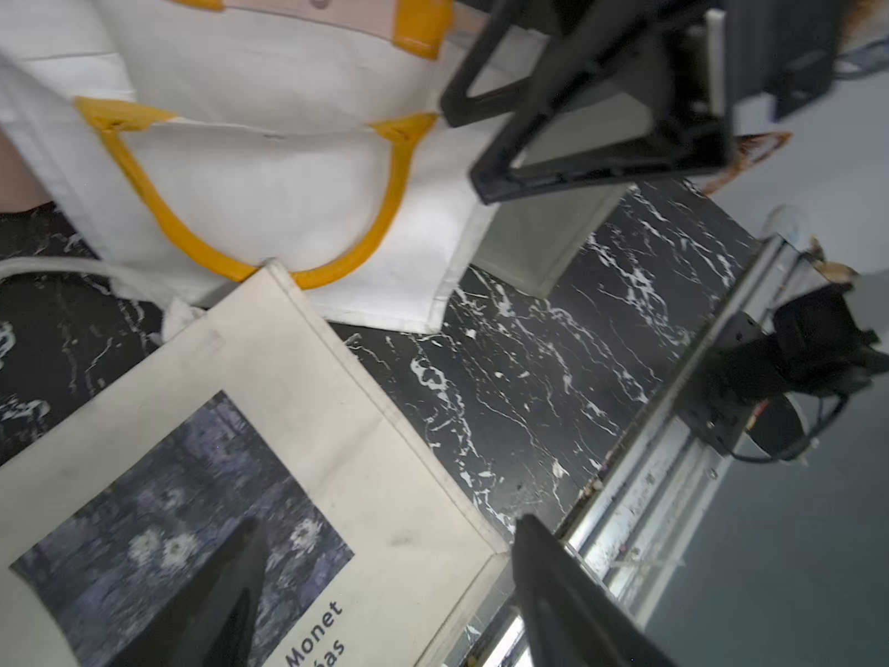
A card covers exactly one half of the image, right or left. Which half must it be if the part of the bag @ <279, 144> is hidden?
Left
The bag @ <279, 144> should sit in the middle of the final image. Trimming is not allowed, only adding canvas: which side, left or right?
Left
